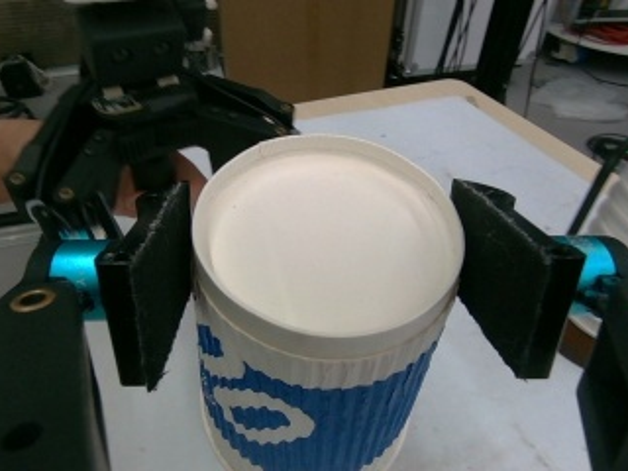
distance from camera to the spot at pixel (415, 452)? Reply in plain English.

In this image, the depth of the spot at pixel (415, 452) is roughly 249 millimeters.

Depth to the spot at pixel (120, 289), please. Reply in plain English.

Seen from the camera, the spot at pixel (120, 289) lies at a depth of 70 millimeters.

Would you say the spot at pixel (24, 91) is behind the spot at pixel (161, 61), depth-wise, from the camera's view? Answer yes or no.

Yes.

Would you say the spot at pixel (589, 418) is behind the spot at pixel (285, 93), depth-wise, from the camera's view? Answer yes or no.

No.

